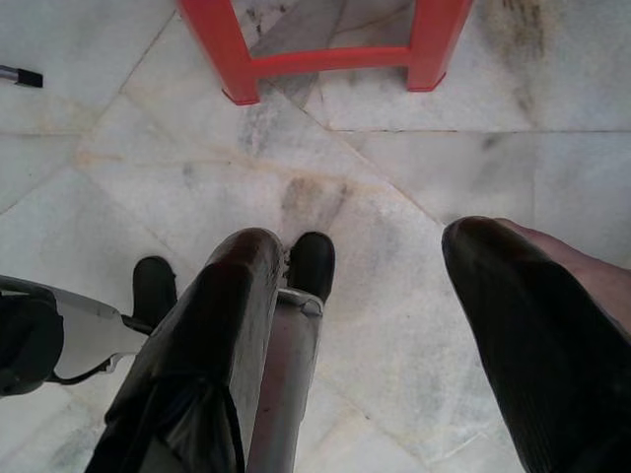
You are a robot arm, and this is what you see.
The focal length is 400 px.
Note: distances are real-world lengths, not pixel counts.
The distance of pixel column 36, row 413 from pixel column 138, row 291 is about 31 cm.
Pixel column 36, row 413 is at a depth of 71 cm.
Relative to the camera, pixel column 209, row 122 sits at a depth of 65 cm.
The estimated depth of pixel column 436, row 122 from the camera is 63 cm.
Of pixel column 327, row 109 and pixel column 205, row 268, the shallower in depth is pixel column 205, row 268.
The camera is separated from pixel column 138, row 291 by 64 cm.
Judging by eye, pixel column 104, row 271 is 68 cm from the camera.
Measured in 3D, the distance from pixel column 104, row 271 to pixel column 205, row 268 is 69 cm.
